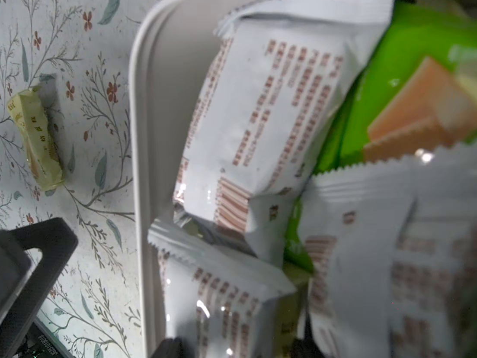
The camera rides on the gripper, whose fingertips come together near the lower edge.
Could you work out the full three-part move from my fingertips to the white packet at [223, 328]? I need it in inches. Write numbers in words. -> zero inches left; one inch up; zero inches back
